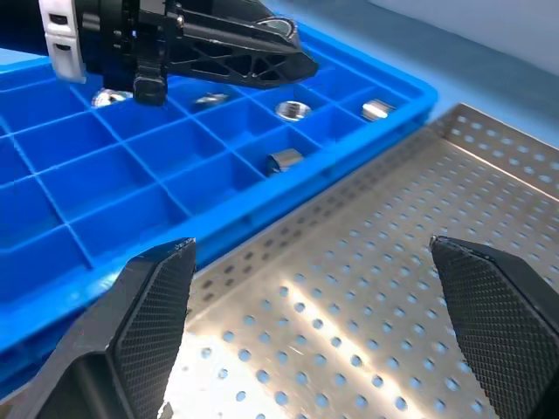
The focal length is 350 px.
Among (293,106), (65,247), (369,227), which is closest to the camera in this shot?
(65,247)

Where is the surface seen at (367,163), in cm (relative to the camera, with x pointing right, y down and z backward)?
(7.7, -3.5, -28.5)

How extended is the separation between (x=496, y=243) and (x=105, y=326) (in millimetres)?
314

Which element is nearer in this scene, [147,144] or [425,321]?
[425,321]

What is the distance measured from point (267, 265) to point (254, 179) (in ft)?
0.21

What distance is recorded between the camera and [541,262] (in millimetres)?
278

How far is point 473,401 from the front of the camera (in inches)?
7.91

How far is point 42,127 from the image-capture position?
0.842 feet

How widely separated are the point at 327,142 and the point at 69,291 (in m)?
0.26

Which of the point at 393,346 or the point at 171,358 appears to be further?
the point at 393,346

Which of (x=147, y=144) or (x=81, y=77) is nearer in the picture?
(x=81, y=77)

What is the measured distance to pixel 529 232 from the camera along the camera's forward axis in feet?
0.98

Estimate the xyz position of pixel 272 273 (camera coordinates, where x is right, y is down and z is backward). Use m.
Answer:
(-0.001, 0.047, -0.245)

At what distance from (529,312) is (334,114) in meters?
0.29

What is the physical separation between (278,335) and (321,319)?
0.03 m

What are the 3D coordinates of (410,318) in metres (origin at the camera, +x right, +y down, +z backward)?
(0.093, 0.076, -0.233)

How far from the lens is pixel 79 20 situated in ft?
0.45

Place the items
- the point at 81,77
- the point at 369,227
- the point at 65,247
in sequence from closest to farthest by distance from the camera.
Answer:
the point at 81,77, the point at 65,247, the point at 369,227

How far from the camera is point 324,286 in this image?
242 mm

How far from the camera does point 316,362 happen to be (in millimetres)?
208

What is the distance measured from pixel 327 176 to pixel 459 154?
200 millimetres

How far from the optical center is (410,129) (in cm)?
31.8

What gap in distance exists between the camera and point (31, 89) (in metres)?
0.28
